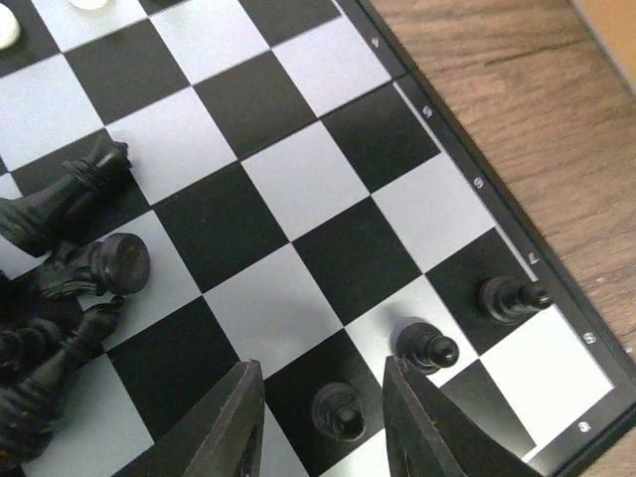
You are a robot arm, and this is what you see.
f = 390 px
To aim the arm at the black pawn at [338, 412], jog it 0.004 m to the right and 0.010 m down.
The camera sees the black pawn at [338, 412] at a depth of 0.099 m.
